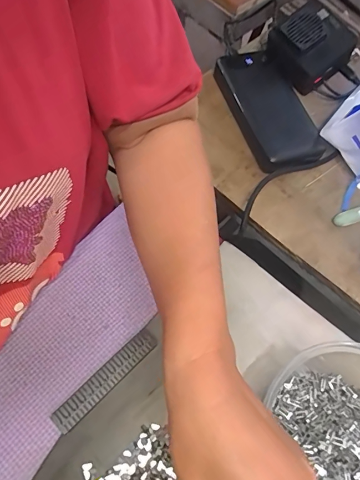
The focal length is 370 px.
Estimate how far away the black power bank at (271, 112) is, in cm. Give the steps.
Opposite edges: (231, 54), (298, 164)
True size ≈ 14.5 cm
Size in pixels = √((298 − 231)² + (164 − 54)²) = 129 px
Distance = focal length × true size / size in pixels = 370 × 14.5 / 129 = 41.6 cm
